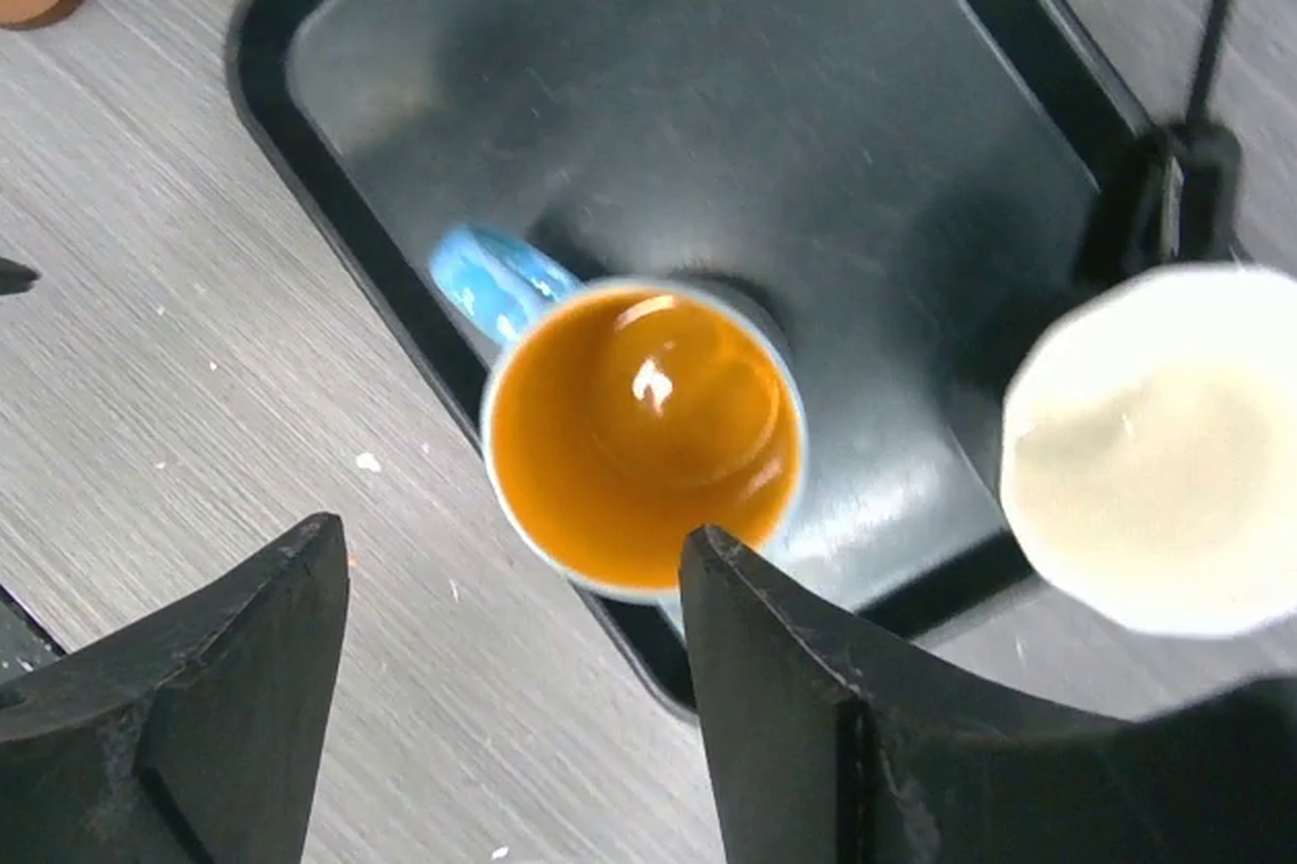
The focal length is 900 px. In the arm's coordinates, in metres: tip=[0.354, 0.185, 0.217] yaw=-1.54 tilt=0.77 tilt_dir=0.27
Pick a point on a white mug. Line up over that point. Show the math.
White mug: at (1203, 442)
Spot straight below the gripper: (624, 428)
Offset right in the image ≈ 0.147 m
Offset up in the image ≈ 0.006 m
Image right, in the arm's axes = (cos(yaw), sin(yaw)) = (cos(-1.54), sin(-1.54)) = (0.031, -1.000)
Image up, in the arm's axes = (-sin(yaw), cos(yaw)) = (1.000, 0.031)
Move = offset right * image right + offset up * image up = 0.147 * (0.031, -1.000) + 0.006 * (1.000, 0.031) = (0.011, -0.147) m
Target = tip + move = (0.354, 0.185) + (0.011, -0.147) = (0.365, 0.038) m
Distance to move = sqrt(0.011^2 + (-0.147)^2) = 0.147 m
Lined up already (within 0.02 m)? 0.147 >= 0.02, so no
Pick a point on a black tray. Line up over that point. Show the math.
Black tray: at (656, 112)
Spot straight below the gripper: (624, 428)
Offset right in the image ≈ 0.005 m
Offset up in the image ≈ 0.111 m
Image right, in the arm's axes = (cos(yaw), sin(yaw)) = (cos(-1.54), sin(-1.54)) = (0.031, -1.000)
Image up, in the arm's axes = (-sin(yaw), cos(yaw)) = (1.000, 0.031)
Move = offset right * image right + offset up * image up = 0.005 * (0.031, -1.000) + 0.111 * (1.000, 0.031) = (0.111, -0.002) m
Target = tip + move = (0.354, 0.185) + (0.111, -0.002) = (0.465, 0.183) m
Distance to move = sqrt(0.111^2 + (-0.002)^2) = 0.111 m
Lined up already (within 0.02 m)? 0.111 >= 0.02, so no
